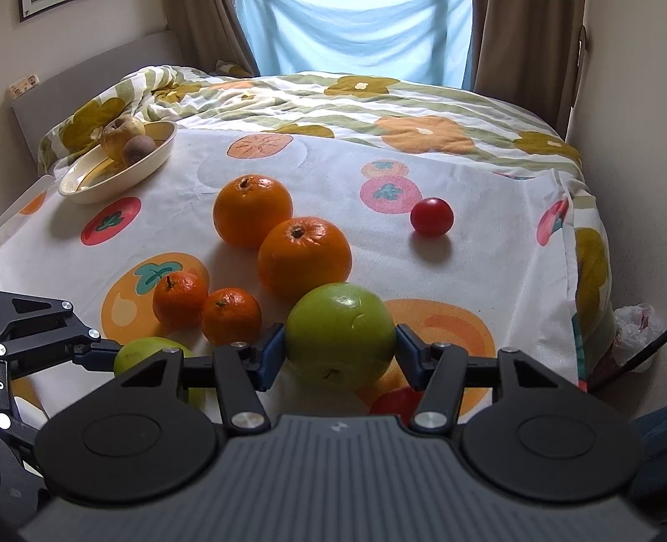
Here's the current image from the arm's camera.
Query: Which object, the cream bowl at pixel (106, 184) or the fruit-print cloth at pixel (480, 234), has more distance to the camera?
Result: It's the cream bowl.
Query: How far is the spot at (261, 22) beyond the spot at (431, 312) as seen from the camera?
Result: Looks like 1.175 m.
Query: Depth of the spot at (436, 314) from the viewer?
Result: Around 0.187 m.
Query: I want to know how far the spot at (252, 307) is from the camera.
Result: Somewhere near 0.167 m.
